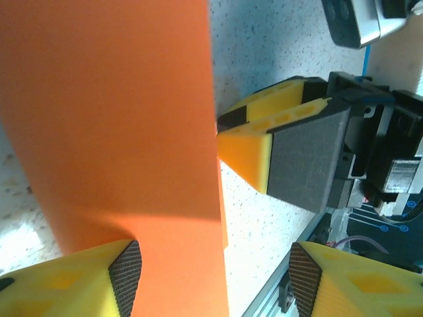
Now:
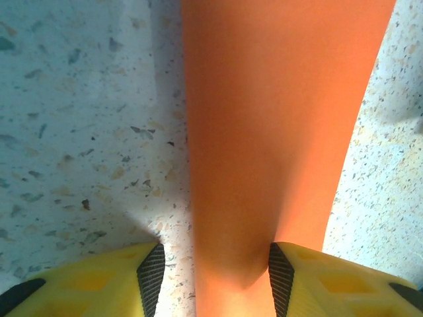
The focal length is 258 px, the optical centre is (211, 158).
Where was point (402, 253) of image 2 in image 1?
hidden
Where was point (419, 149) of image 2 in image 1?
hidden
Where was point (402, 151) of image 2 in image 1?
hidden
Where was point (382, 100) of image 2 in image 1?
[227, 83]
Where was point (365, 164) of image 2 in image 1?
hidden
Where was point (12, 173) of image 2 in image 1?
out of view
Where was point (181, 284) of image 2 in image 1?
hidden
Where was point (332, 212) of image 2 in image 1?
[221, 169]
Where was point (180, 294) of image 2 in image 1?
hidden
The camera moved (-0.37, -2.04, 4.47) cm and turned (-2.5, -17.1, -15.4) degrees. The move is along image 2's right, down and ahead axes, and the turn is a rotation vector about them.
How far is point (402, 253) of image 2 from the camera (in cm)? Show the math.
Same point in image 1: hidden, so can't triangulate
Depth ~ 24.1 cm
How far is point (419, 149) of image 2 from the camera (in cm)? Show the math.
Same point in image 1: hidden, so can't triangulate
Depth ~ 16.2 cm
